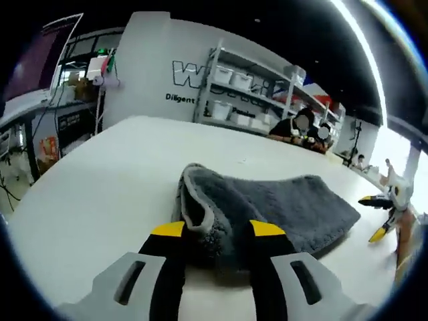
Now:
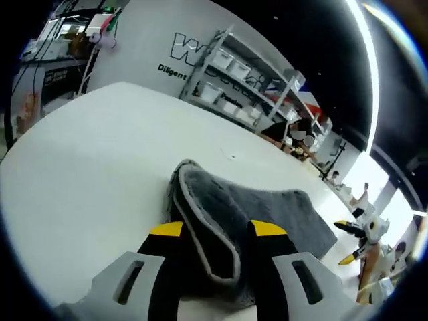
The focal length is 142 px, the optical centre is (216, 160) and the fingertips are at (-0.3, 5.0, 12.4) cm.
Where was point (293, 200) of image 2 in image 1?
[304, 184]
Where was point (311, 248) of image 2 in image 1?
[327, 225]
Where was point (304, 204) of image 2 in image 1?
[318, 187]
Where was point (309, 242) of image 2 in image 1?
[324, 220]
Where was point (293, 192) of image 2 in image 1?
[303, 177]
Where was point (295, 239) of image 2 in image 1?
[306, 219]
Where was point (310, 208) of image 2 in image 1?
[325, 189]
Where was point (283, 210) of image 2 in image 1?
[293, 195]
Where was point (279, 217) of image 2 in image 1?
[286, 201]
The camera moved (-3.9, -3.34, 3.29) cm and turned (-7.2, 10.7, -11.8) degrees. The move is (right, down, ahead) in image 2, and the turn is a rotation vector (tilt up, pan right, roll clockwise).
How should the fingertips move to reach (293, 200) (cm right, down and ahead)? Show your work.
In image 1: (304, 184)
Lens distortion: large, but it mostly cancels out here
Corrected for the turn = (304, 184) rotated by (7.2, -10.7, 11.8) degrees = (266, 178)
Parallax in x = 266 - 293 = -27 px
Pixels from centre = 266 - 216 = 50 px
Depth = (focal length × move right - pixels from centre × move ahead) / parallax = (142 × (-3.9) - 50 × 3.29) / (-27) = (-553.8 - 164.5) / (-27) = -718.3 / (-27) = 26.6 cm
Right of the camera ≈ 16.6 cm
Down from the camera ≈ 8.6 cm
Offset = (right, down, depth) - fingertips = (16.6, 8.6, 26.6) - (-0.3, 5.0, 12.4) = (16.9, 3.6, 14.2) cm
Would the fingertips close on that exact spot? no
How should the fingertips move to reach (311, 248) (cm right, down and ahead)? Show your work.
In image 1: (327, 225)
Lens distortion: too large to triangulate
Depth ≈ 15.5 cm
Right of the camera ≈ 15.1 cm
Down from the camera ≈ 14.0 cm
Offset = (right, down, depth) - fingertips = (15.1, 14.0, 15.5) - (-0.3, 5.0, 12.4) = (15.4, 9.0, 3.1) cm
Would the fingertips close on that exact spot? no
